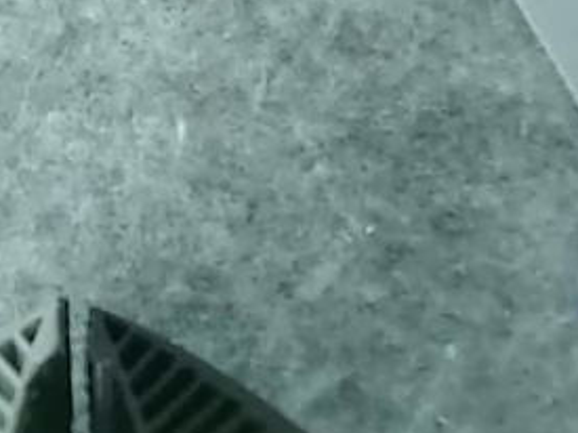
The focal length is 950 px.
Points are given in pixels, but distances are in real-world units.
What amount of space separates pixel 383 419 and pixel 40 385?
0.063 meters

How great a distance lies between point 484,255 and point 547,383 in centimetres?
2.2

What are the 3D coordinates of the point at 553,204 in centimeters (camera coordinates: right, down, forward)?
(4.4, -0.2, 16.8)

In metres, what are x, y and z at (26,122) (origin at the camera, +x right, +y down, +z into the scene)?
(-0.044, -0.016, 0.157)

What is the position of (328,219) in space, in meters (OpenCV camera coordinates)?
(0.007, 0.000, 0.161)

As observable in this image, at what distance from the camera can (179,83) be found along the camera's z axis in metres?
0.162

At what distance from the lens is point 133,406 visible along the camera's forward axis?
0.109m

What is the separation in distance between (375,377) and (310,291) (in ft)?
0.055

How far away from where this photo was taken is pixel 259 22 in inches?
6.59

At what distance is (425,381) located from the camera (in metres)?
0.158

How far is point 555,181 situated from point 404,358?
0.040m

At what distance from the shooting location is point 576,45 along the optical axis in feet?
0.576

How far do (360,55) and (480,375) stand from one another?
0.187 ft

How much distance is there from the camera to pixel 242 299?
6.14 inches

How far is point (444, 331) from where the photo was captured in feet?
0.526

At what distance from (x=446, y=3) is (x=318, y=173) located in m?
0.040

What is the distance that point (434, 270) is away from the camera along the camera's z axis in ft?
0.532

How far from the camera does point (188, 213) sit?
158 millimetres
